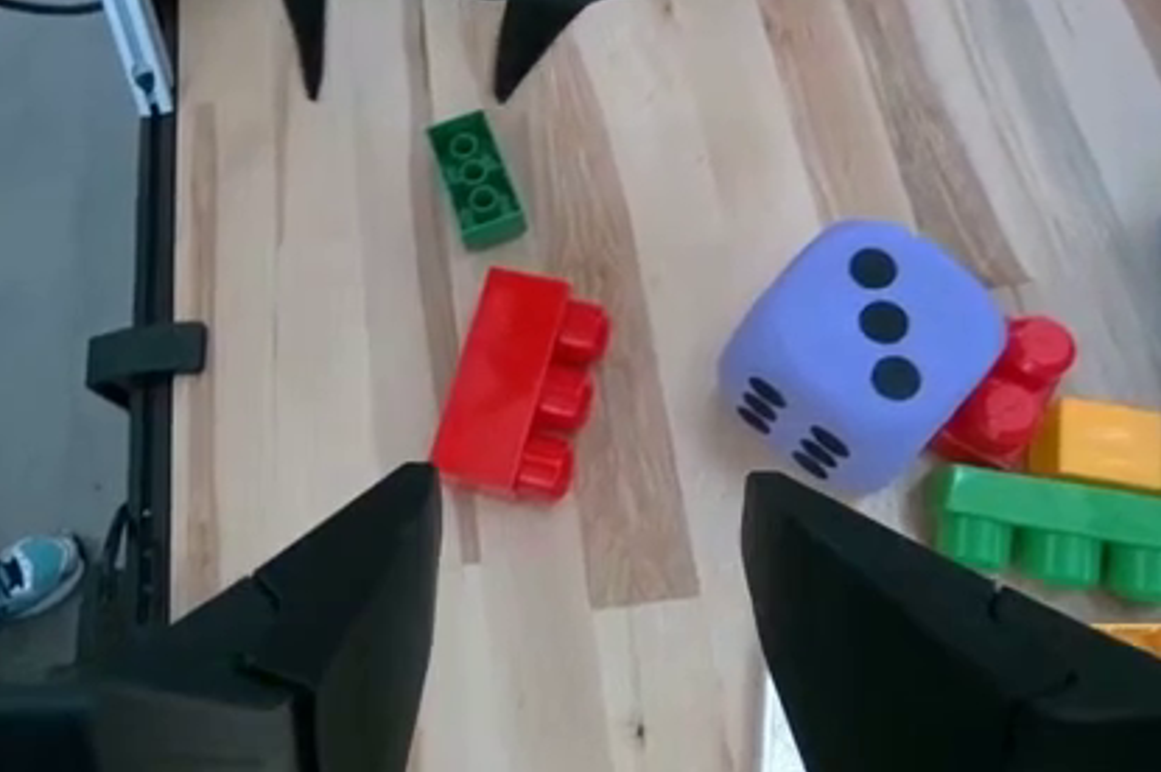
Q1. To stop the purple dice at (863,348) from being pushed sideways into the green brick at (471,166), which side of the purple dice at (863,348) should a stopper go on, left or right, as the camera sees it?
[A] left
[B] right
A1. [A] left

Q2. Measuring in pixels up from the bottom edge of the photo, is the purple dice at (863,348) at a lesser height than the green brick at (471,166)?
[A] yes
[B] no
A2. [A] yes

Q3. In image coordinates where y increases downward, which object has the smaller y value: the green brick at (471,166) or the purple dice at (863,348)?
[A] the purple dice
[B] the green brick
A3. [B] the green brick

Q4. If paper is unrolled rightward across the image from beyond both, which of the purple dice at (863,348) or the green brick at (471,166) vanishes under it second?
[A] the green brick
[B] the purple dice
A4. [B] the purple dice

